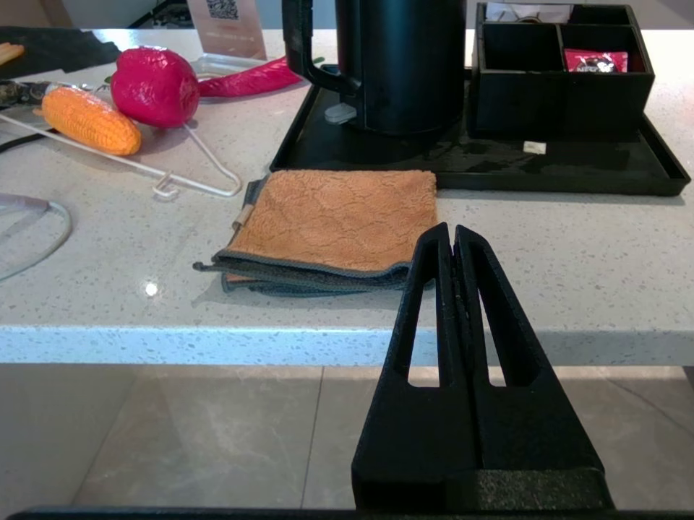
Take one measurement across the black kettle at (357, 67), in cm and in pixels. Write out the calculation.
Physical span ≈ 16.8 cm
Opposite edges: (290, 67), (463, 67)
Span in the image = 463 - 290 = 173 px
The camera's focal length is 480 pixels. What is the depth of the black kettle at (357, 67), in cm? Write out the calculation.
Distance = focal length × physical span / span in the image = 480 × 16.8 / 173 = 46.6 cm
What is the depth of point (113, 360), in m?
0.32
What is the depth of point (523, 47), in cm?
50.7
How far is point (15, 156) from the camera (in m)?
0.45
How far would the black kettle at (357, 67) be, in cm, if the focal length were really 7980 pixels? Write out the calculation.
Distance = focal length × physical span / span in the image = 7980 × 16.8 / 173 = 774.9 cm
